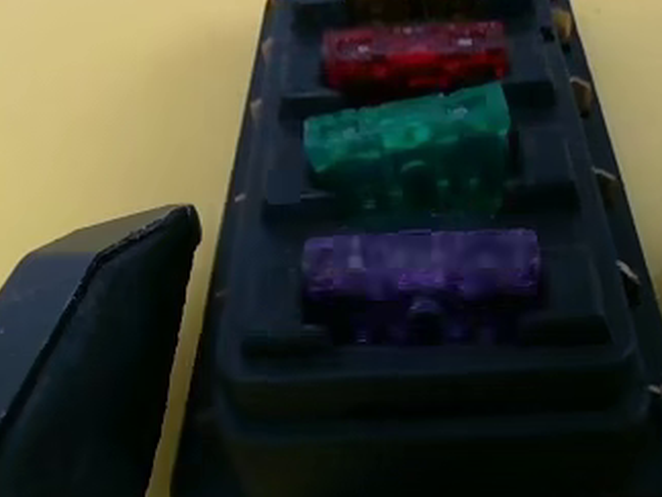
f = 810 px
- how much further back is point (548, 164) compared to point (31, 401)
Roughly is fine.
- 2 cm.
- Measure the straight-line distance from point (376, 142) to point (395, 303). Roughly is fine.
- 2 cm.
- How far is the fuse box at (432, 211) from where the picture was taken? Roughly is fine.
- 9 cm.
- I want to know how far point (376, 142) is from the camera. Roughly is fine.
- 9 cm.
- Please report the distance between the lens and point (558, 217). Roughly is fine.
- 8 cm.
